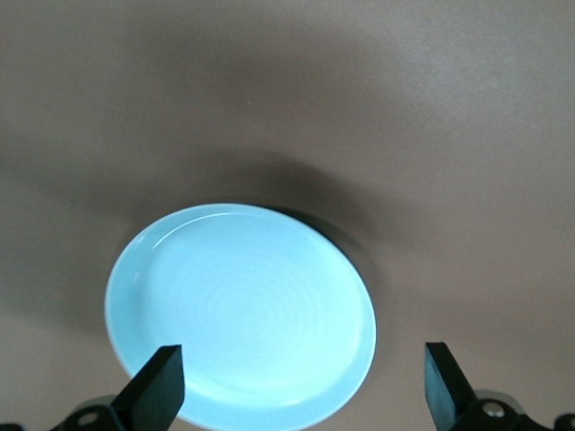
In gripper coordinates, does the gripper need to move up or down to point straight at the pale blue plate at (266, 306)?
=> down
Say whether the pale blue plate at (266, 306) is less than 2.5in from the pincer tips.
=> no
